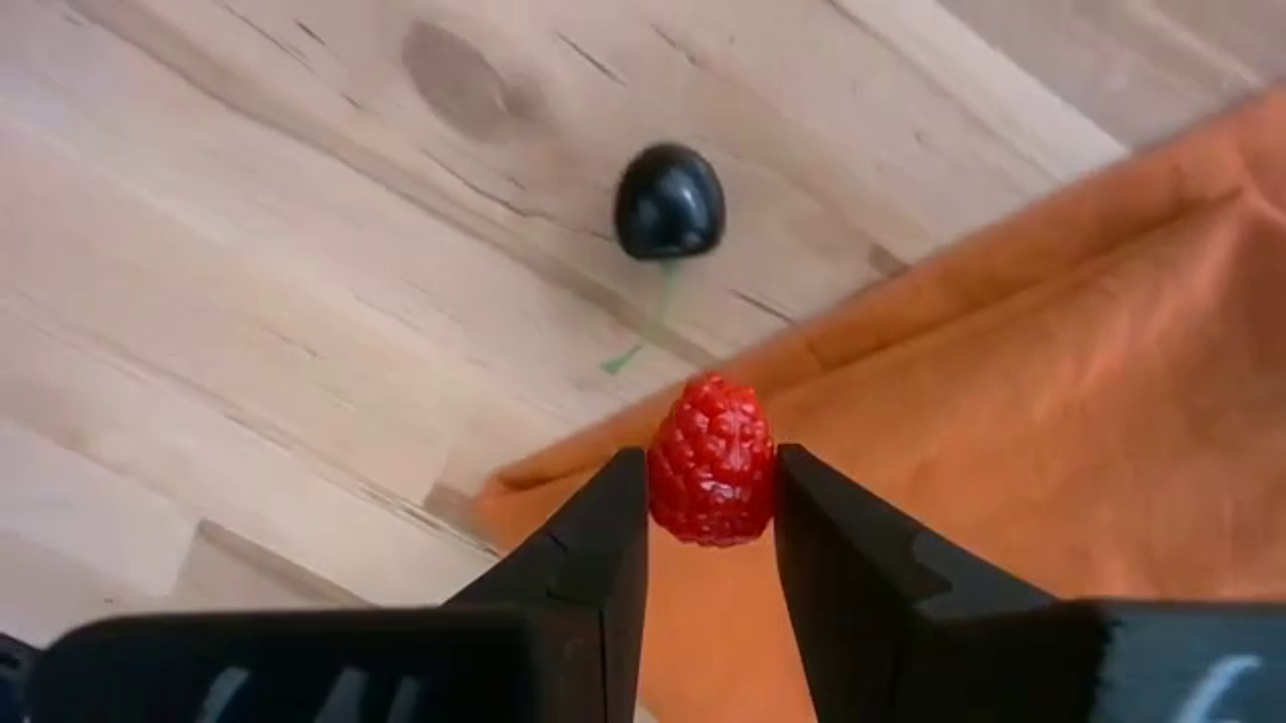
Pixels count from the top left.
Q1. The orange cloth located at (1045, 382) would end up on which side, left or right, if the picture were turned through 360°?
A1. Right

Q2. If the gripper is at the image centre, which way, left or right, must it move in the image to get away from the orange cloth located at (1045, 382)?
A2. Left

